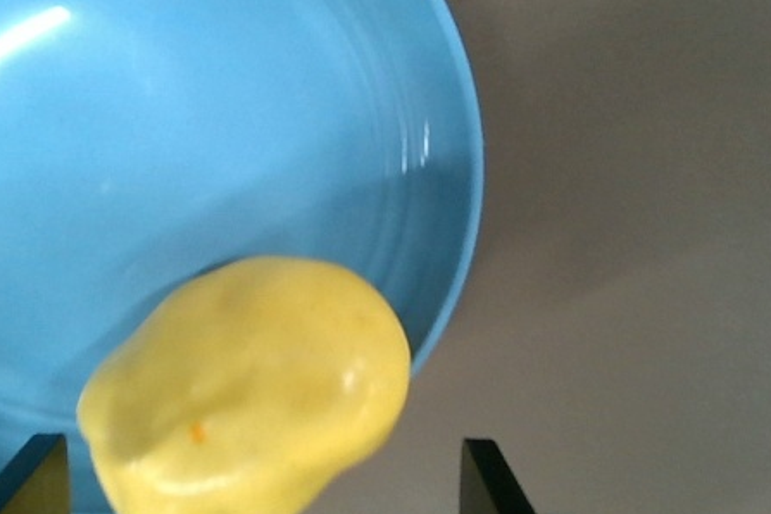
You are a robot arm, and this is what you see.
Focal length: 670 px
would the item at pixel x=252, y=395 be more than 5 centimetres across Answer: Yes.
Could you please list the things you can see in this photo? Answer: I can see a blue dish, a shiny yellow lumpy object, a plain greyish-brown surface and the dark tips of a gripper.
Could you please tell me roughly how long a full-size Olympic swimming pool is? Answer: An Olympic swimming pool is 50 metres long.
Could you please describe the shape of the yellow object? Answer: Rounded and lumpy
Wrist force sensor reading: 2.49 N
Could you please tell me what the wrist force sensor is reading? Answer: The wrist force sensor is reading 2.49 N.
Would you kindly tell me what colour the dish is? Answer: The dish is blue.
